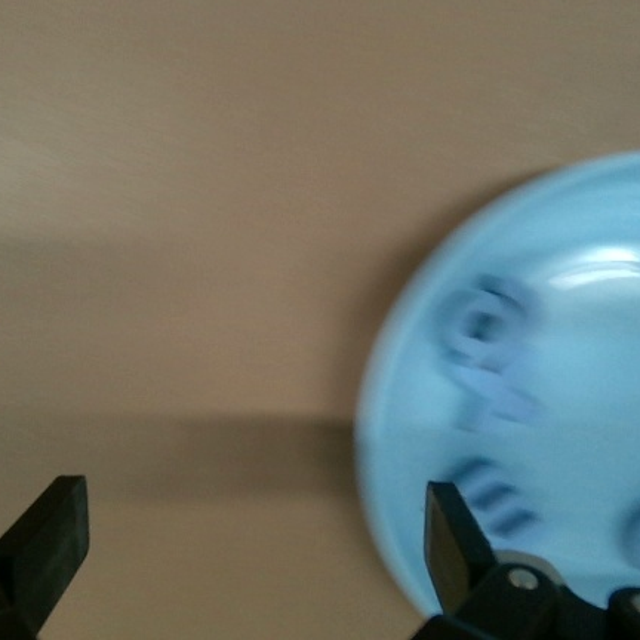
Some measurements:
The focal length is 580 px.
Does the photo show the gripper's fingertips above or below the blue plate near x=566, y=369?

below

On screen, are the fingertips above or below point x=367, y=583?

above

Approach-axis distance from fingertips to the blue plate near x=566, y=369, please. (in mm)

around 54 millimeters

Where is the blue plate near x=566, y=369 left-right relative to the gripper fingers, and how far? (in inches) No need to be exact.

right: 4 inches

